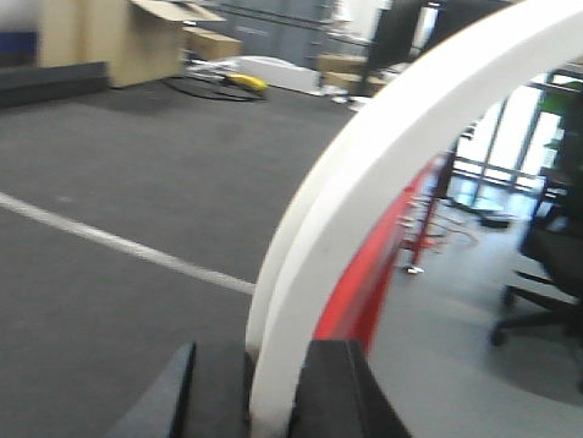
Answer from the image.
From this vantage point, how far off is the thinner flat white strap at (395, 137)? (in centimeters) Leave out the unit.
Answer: 9.4
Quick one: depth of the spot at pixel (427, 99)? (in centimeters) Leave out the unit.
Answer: 9.5
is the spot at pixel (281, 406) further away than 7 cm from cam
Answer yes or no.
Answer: Yes
